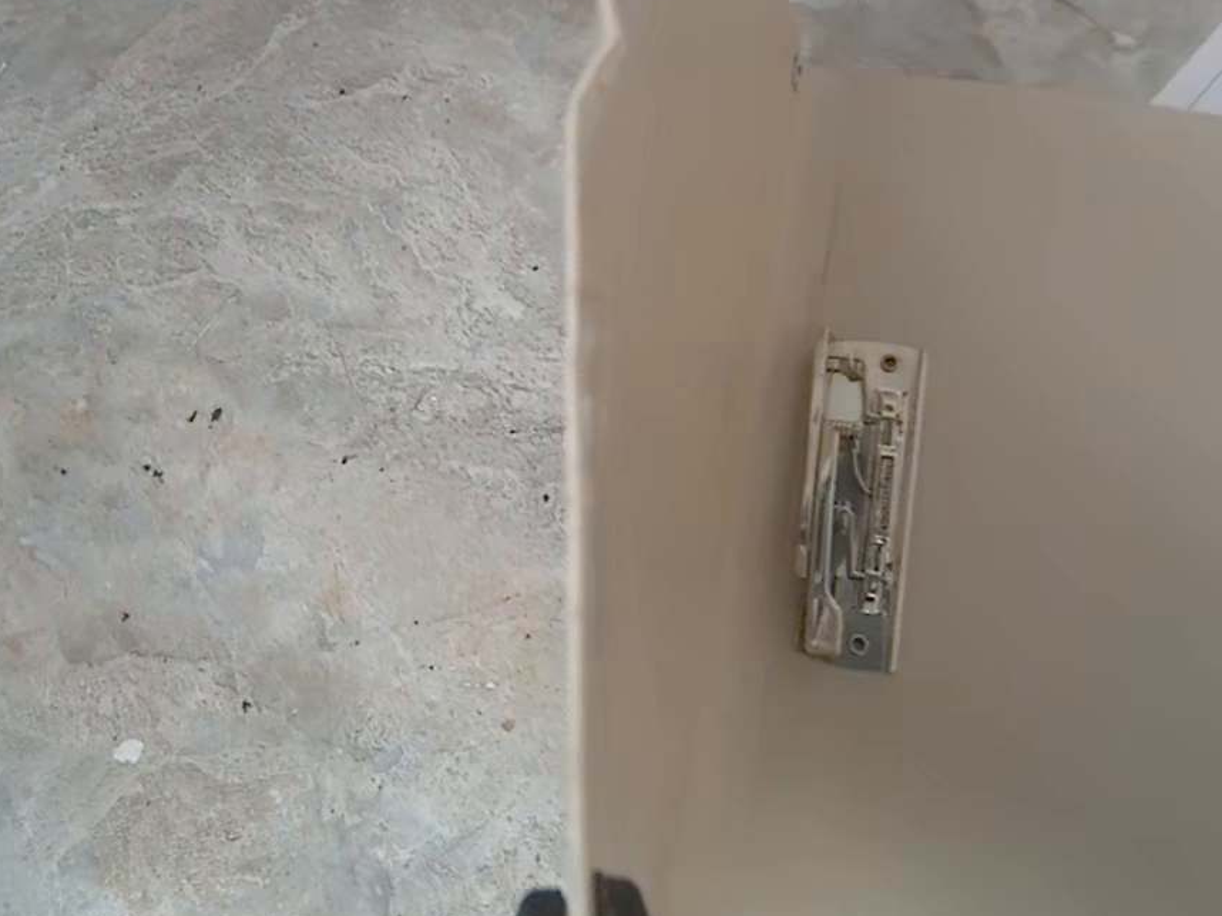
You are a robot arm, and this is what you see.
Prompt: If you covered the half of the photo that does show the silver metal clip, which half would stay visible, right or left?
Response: left

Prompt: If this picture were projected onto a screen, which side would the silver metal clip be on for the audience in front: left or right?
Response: right

